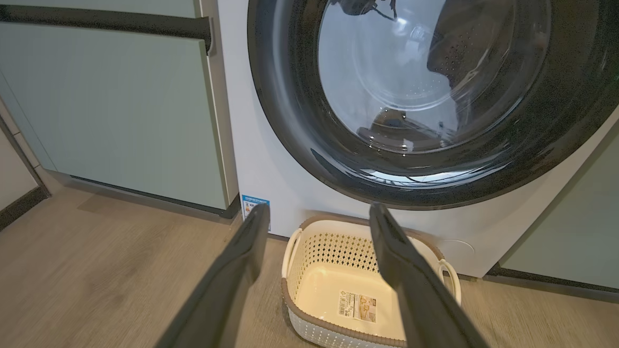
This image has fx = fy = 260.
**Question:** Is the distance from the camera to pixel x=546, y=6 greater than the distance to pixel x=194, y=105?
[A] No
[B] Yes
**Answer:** A

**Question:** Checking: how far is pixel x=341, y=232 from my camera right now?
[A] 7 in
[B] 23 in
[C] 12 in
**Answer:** B

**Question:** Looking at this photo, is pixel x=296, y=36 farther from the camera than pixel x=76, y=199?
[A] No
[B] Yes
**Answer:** A

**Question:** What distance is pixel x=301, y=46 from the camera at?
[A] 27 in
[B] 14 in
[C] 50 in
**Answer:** B

